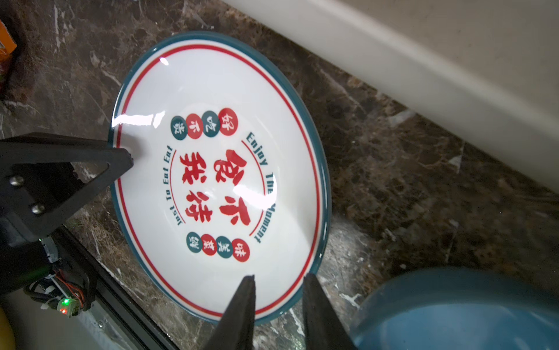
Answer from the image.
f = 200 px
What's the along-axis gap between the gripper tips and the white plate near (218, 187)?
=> That'd be 2.9in.
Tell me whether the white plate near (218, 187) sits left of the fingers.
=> yes
